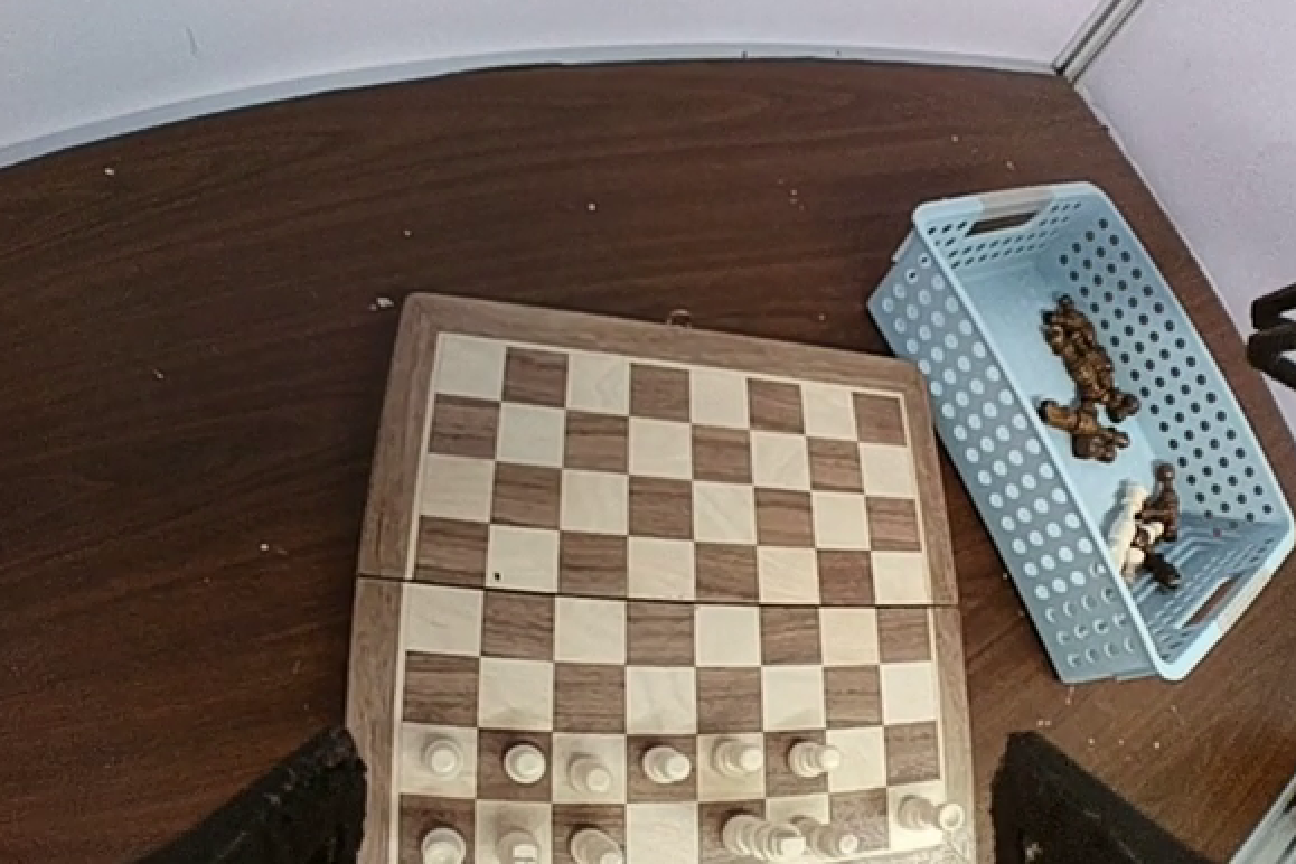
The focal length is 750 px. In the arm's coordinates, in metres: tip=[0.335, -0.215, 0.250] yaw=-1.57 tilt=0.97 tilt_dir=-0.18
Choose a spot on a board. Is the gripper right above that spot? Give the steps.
Board: at (645, 538)
Going straight down, the gripper lands at: (540, 782)
Gap right in the picture ≈ 0.040 m
Gap up in the picture ≈ 0.109 m
Picture right, in the arm's axes = (cos(yaw), sin(yaw)) = (cos(-1.57), sin(-1.57)) = (0.001, -1.000)
Picture up, in the arm's axes = (-sin(yaw), cos(yaw)) = (1.000, 0.001)
Move = gap right * picture right + gap up * picture up = 0.040 * (0.001, -1.000) + 0.109 * (1.000, 0.001) = (0.109, -0.040) m
New position = tip + move = (0.335, -0.215) + (0.109, -0.040) = (0.444, -0.255) m
Distance to move = sqrt(0.109^2 + (-0.040)^2) = 0.116 m
Lined up (within 0.02 m)? 0.116 >= 0.02, so no
